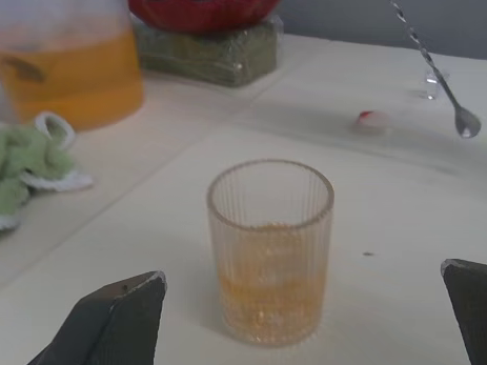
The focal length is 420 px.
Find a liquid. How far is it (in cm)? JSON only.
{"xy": [272, 283], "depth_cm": 22.8}
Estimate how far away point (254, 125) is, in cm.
48.3
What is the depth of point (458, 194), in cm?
36.5
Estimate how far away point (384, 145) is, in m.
0.434
